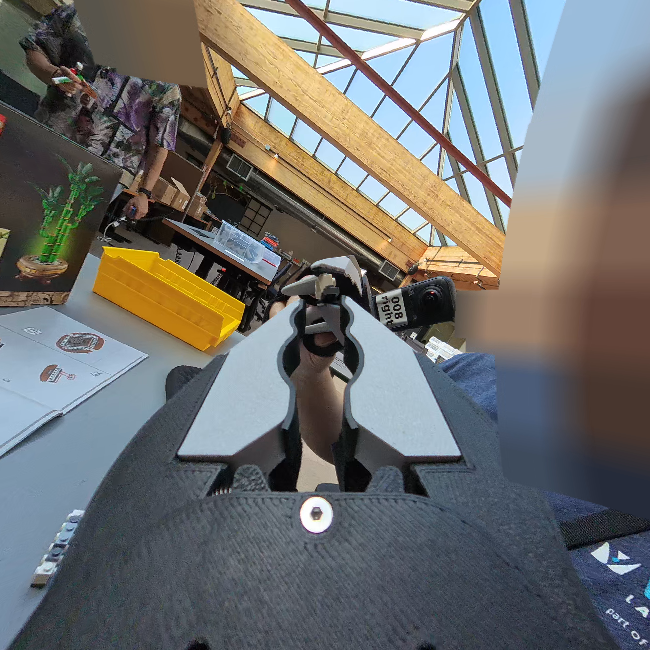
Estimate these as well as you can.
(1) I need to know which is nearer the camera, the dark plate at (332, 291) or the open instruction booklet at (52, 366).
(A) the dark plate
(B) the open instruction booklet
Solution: A
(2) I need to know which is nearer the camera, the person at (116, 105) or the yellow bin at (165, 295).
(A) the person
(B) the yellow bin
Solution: B
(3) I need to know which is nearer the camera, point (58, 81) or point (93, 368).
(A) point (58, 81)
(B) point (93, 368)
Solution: B
